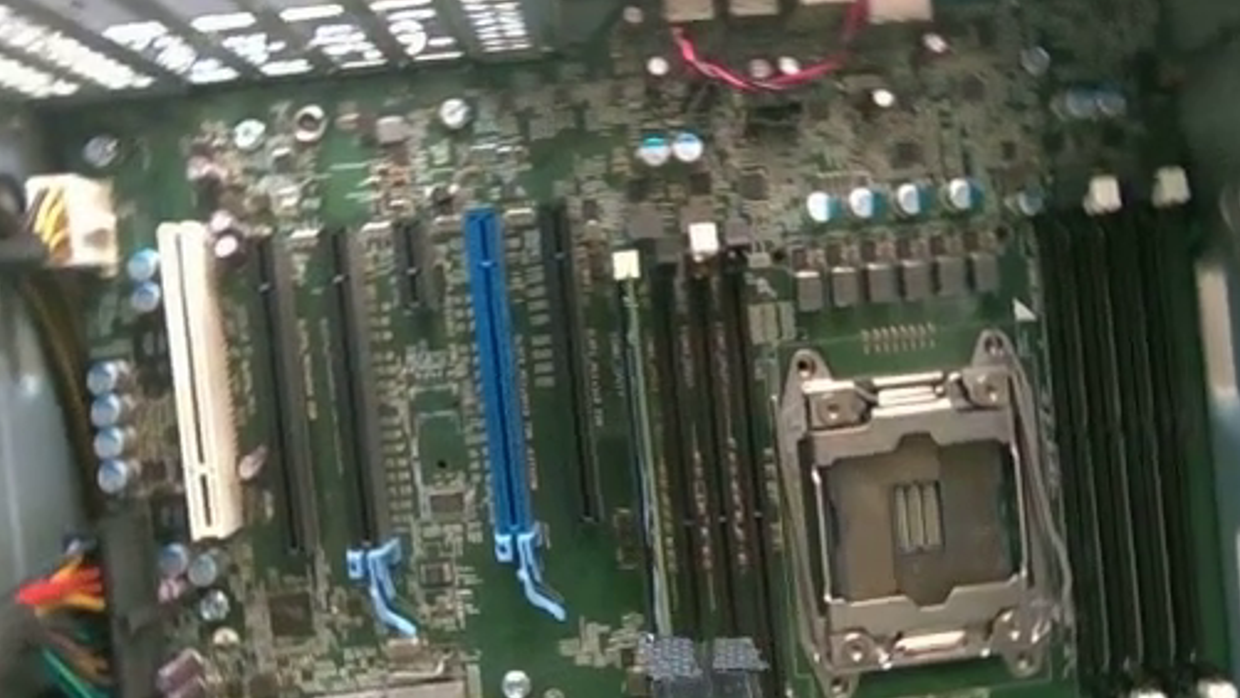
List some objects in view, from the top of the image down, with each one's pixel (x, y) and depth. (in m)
1. black memory slot: [273, 273]; 0.269 m
2. black memory slot: [1129, 283]; 0.287 m
3. black memory slot: [1171, 295]; 0.288 m
4. black memory slot: [1063, 325]; 0.285 m
5. white PCI slot: [196, 335]; 0.265 m
6. black memory slot: [350, 345]; 0.270 m
7. black memory slot: [709, 424]; 0.281 m
8. black memory slot: [580, 466]; 0.274 m
9. blue PCIe slot: [516, 528]; 0.272 m
10. black memory slot: [694, 612]; 0.281 m

